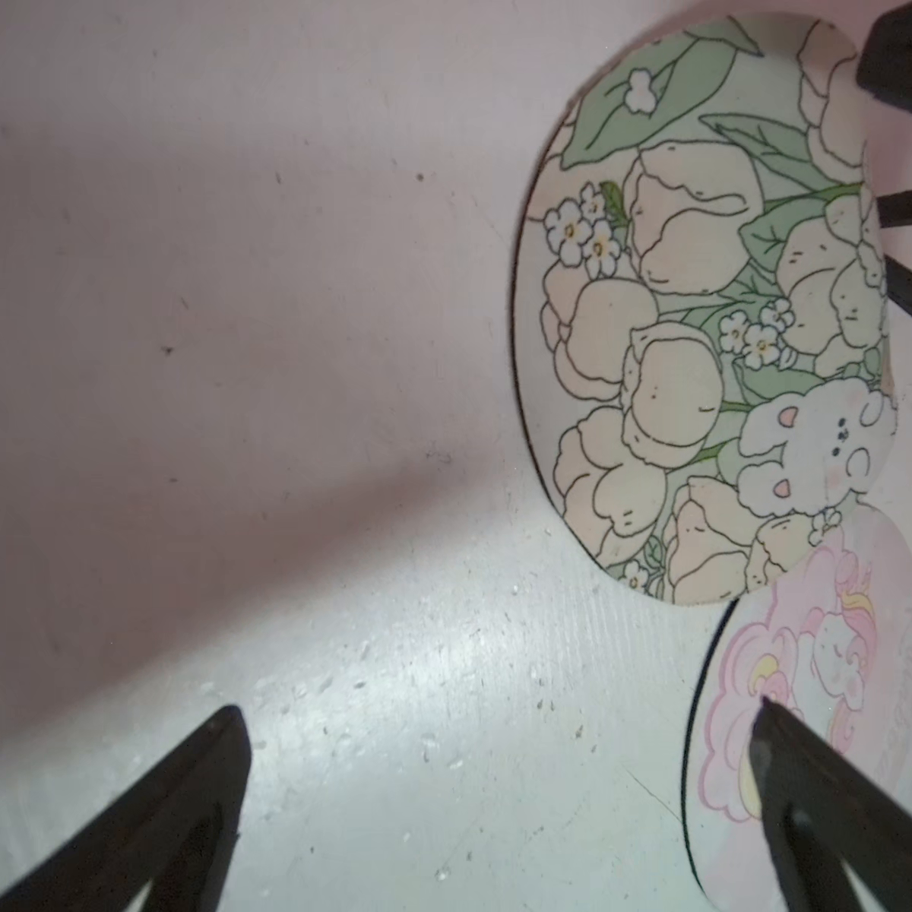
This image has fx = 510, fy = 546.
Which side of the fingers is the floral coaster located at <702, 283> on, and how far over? 7.0 cm right
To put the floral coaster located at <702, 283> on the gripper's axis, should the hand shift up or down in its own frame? up
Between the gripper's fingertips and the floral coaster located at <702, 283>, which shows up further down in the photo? the gripper's fingertips
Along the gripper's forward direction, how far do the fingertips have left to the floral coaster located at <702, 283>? 11.3 cm
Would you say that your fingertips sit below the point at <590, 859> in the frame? no
